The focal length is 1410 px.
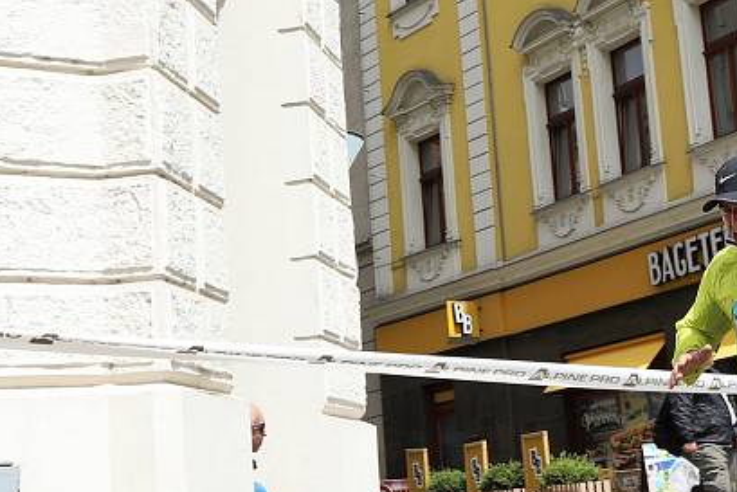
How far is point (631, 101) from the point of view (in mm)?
23260

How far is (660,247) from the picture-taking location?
21.8 metres

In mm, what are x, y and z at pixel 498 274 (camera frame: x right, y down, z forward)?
(2356, 521, 25582)

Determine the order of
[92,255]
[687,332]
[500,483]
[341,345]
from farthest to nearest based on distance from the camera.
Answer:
1. [500,483]
2. [341,345]
3. [92,255]
4. [687,332]

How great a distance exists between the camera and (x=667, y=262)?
70.7 feet

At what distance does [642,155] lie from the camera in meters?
22.9

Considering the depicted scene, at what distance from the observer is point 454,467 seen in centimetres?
2705

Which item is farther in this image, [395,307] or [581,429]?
[395,307]

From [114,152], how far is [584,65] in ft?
57.7

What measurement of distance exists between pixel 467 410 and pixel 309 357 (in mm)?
20333

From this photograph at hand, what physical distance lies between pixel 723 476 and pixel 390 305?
1711 cm

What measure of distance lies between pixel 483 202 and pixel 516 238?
117 cm

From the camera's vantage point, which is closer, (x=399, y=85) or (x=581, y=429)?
(x=581, y=429)

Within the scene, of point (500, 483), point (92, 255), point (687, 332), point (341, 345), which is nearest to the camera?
point (687, 332)

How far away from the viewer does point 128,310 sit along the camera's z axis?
7065 millimetres

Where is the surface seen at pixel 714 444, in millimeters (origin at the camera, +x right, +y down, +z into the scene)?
(2963, 1695, 11850)

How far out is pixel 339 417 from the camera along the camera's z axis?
365 inches

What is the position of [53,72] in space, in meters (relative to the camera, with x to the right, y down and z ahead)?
(-1.56, -0.85, 7.24)

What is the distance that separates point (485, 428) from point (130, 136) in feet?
62.1

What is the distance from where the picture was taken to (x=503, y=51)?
25809 mm

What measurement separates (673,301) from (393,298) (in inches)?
324

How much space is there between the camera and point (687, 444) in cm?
1189
